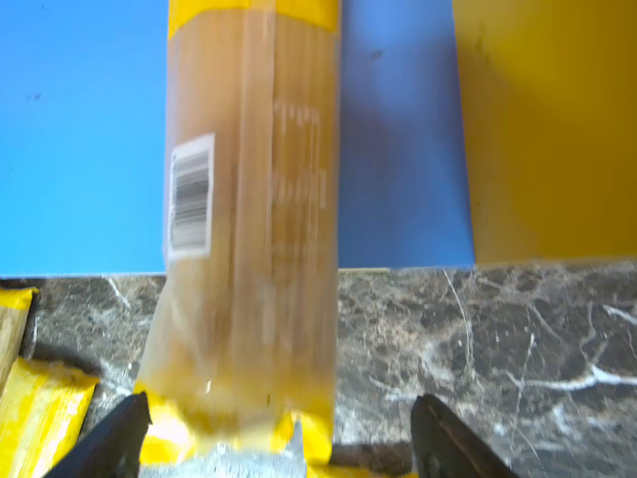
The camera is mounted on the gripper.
Projected onto the approach axis, the distance from the fingertips to the half-yellow pasta package at <229, 4> comes to 71 millimeters.
In the end effector frame, the vertical misalignment between the approach axis and the half-yellow pasta package at <229, 4> is 104 millimeters up.
The gap between the jaw tips and the yellow pack at <48, 392> is about 291 millimeters.
Relative to my fingers, the half-yellow pasta package at <229, 4> is on my left.
